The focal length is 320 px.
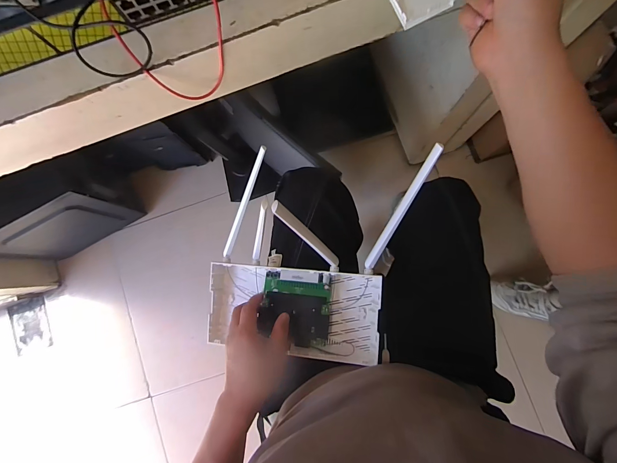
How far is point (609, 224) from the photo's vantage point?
10.45 inches

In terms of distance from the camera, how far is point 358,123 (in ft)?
3.588

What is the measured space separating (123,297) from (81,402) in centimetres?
34.7

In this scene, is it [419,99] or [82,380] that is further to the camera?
[82,380]

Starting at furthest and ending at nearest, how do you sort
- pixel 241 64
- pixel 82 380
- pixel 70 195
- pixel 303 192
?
1. pixel 82 380
2. pixel 70 195
3. pixel 303 192
4. pixel 241 64

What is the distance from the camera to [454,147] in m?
1.062

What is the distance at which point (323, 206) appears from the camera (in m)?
0.518

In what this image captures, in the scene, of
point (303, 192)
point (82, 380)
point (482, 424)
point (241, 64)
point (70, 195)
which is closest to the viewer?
point (482, 424)

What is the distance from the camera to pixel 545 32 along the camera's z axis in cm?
26.3

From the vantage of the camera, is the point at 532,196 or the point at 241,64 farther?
the point at 241,64

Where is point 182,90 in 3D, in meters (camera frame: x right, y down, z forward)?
(-0.145, -0.162, 0.363)

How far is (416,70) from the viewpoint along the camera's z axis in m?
0.792

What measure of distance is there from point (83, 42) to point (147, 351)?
36.66 inches

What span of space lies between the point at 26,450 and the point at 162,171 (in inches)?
37.33

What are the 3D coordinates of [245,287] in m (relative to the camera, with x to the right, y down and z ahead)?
(-0.099, 0.087, 0.493)

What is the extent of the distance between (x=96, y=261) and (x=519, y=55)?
120.5 cm

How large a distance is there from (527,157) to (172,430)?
115.0 centimetres

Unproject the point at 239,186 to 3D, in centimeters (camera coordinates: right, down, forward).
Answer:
(-24.0, -15.5, 109.8)

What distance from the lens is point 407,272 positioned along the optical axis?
56.4 cm

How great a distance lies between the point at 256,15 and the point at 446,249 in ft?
1.449

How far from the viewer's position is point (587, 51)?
0.538 meters

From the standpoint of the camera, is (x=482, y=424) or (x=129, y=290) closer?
(x=482, y=424)

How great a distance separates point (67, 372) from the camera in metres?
0.987
